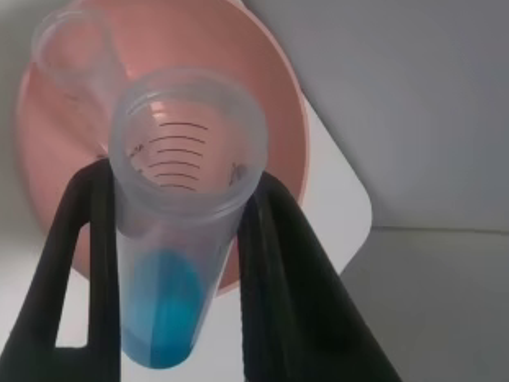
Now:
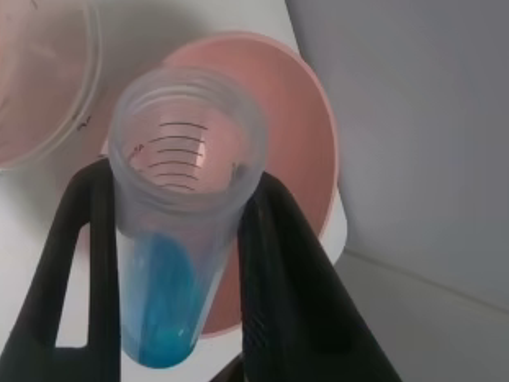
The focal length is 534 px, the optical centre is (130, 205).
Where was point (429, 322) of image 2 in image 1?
[491, 288]
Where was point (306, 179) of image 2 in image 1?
[279, 130]
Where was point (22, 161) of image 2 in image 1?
out of view
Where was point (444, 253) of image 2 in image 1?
[474, 196]
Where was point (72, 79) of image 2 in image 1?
[18, 79]
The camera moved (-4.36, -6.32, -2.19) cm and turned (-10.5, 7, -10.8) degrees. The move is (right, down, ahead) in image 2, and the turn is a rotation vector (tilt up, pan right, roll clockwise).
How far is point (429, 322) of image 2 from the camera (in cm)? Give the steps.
Match in image 1: (491, 288)
Lens distortion: small
Corrected for the turn = (491, 288) rotated by (10.5, -7, 10.8) degrees = (386, 242)
Parallax in y = 242 - 322 = -80 px
Pixels from centre = 242 - 205 = 37 px
Depth = (focal length * move down - pixels from centre * move ahead) / parallax = (534 * (-6.32) - 37 * (-2.19)) / (-80) = (-3374.88 - (-81.03)) / (-80) = -3293.85 / (-80) = 41.2 cm
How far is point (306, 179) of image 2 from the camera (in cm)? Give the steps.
Match in image 1: (279, 130)
Lens distortion: small
Corrected for the turn = (279, 130) rotated by (10.5, -7, 10.8) degrees = (236, 55)
Parallax in y = 55 - 179 = -124 px
Pixels from centre = 55 - 205 = -150 px
Depth = (focal length * move down - pixels from centre * move ahead) / parallax = (534 * (-6.32) - (-150) * (-2.19)) / (-124) = (-3374.88 - 328.5) / (-124) = -3703.38 / (-124) = 29.9 cm
